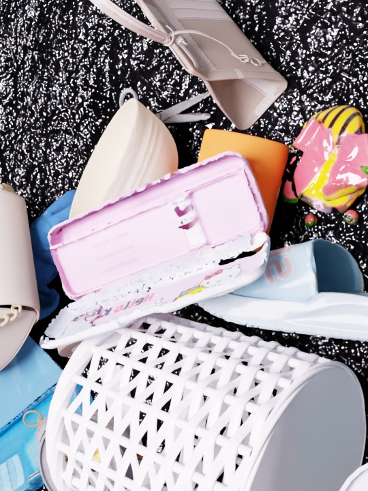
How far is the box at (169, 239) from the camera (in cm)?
51.0
